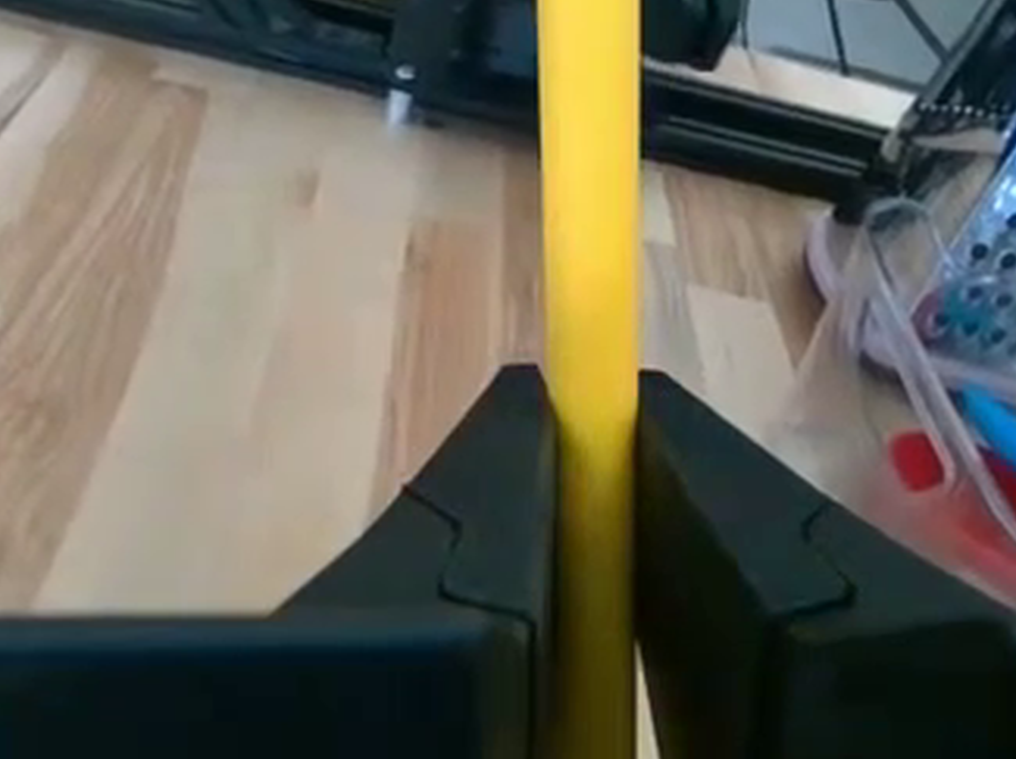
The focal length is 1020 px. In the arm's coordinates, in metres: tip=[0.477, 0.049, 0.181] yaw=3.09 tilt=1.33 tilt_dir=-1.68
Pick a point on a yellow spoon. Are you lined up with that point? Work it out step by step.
Yellow spoon: pixel (579, 45)
Spot straight below the gripper: below the image
Offset right in the image ≈ -0.013 m
Offset up in the image ≈ 0.000 m
Image right, in the arm's axes = (cos(yaw), sin(yaw)) = (cos(3.09), sin(3.09)) = (-0.999, 0.052)
Image up, in the arm's axes = (-sin(yaw), cos(yaw)) = (-0.052, -0.999)
Move = offset right × image right + offset up × image up = -0.013 × (-0.999, 0.052) + 0.000 × (-0.052, -0.999) = (0.013, -0.001) m
Target = tip + move = (0.477, 0.049) + (0.013, -0.001) = (0.490, 0.048) m
Distance to move = √(0.013² + (-0.001)²) = 0.013 m
Lined up (within 0.02 m)? 0.013 < 0.02, so yes
